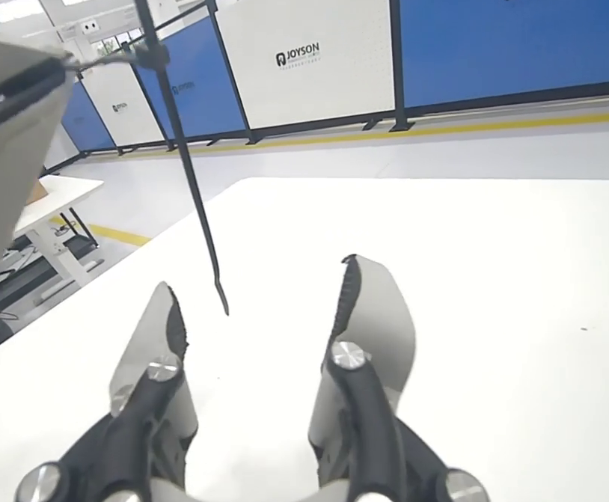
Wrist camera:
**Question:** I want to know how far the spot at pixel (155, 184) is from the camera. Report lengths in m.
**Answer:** approximately 2.854 metres

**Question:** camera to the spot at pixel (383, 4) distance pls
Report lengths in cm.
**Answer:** approximately 218.8 centimetres

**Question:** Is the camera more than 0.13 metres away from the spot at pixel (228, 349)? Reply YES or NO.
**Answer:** YES

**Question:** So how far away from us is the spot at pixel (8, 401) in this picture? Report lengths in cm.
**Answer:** approximately 30.4 centimetres

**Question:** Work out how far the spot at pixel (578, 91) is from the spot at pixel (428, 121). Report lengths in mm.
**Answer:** approximately 708 millimetres

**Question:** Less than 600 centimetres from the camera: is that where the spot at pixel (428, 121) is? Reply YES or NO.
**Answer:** YES

